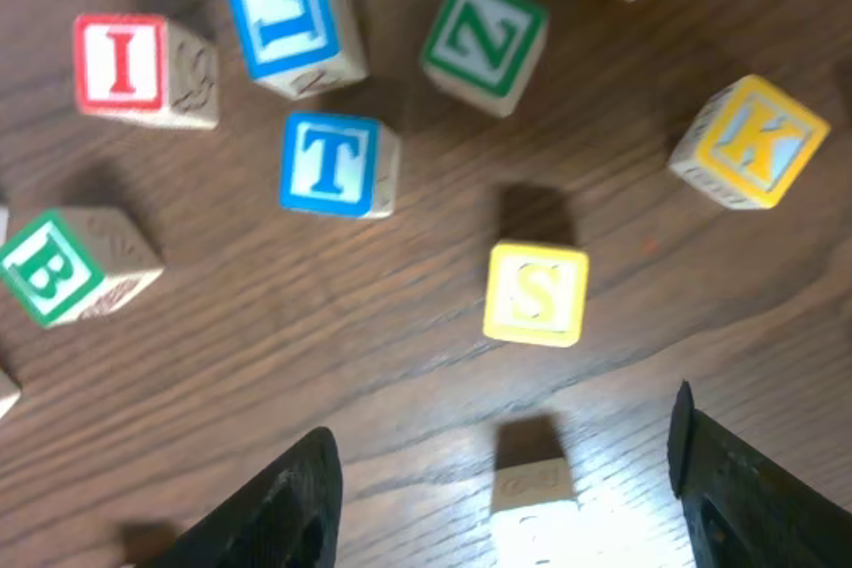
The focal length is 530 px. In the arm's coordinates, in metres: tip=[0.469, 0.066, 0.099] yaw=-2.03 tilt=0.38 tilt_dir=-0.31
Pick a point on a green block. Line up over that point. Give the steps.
Green block: pixel (47, 268)
Where the gripper would land: (512, 352)
Offset right in the picture ~ -0.152 m
Offset up in the picture ~ 0.032 m
Picture right, in the arm's axes = (cos(yaw), sin(yaw)) = (cos(-2.03), sin(-2.03)) = (-0.443, -0.896)
Picture up, in the arm's axes = (-sin(yaw), cos(yaw)) = (0.896, -0.443)
Move = offset right * picture right + offset up * picture up = -0.152 * (-0.443, -0.896) + 0.032 * (0.896, -0.443) = (0.096, 0.122) m
Target = tip + move = (0.469, 0.066) + (0.096, 0.122) = (0.565, 0.188) m
Distance to move = sqrt(0.096**2 + 0.122**2) = 0.155 m
Lined up to begin with (within 0.02 m)? 0.155 >= 0.02, so no
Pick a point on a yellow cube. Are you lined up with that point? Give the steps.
Yellow cube: pixel (537, 273)
Where the gripper would land: (512, 352)
Offset right in the picture ~ 0.009 m
Offset up in the picture ~ 0.031 m
Picture right, in the arm's axes = (cos(yaw), sin(yaw)) = (cos(-2.03), sin(-2.03)) = (-0.443, -0.896)
Picture up, in the arm's axes = (-sin(yaw), cos(yaw)) = (0.896, -0.443)
Move = offset right * picture right + offset up * picture up = 0.009 * (-0.443, -0.896) + 0.031 * (0.896, -0.443) = (0.024, -0.022) m
Target = tip + move = (0.469, 0.066) + (0.024, -0.022) = (0.493, 0.044) m
Distance to move = sqrt(0.024**2 + (-0.022)**2) = 0.033 m
Lined up (within 0.02 m)? 0.033 >= 0.02, so no
